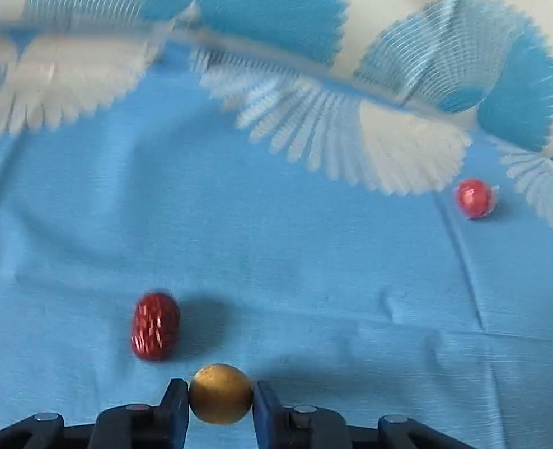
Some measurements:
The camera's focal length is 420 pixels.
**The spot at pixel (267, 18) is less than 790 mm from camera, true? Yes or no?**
yes

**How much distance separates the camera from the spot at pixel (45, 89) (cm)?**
From where the picture was taken, the spot at pixel (45, 89) is about 27.5 cm away.

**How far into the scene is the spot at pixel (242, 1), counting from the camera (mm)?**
Measured from the camera, the spot at pixel (242, 1) is 314 mm away.

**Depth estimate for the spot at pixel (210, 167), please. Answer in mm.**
In this image, the depth of the spot at pixel (210, 167) is roughly 261 mm.

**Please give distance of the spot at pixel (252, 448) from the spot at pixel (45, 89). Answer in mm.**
The distance from the spot at pixel (252, 448) to the spot at pixel (45, 89) is 287 mm.

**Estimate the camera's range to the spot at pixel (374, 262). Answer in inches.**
The camera sees the spot at pixel (374, 262) at a depth of 9.8 in.

